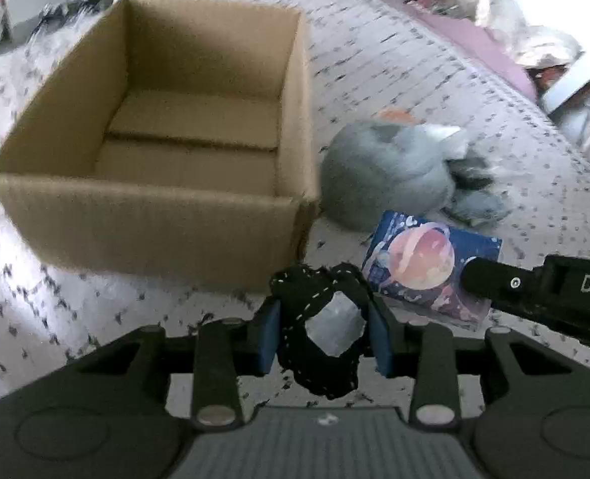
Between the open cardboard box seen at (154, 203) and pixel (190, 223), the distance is 1.8 cm.
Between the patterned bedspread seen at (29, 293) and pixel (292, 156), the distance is 19.2 cm.
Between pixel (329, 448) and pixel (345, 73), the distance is 40.8 cm.
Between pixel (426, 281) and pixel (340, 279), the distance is 6.8 cm.
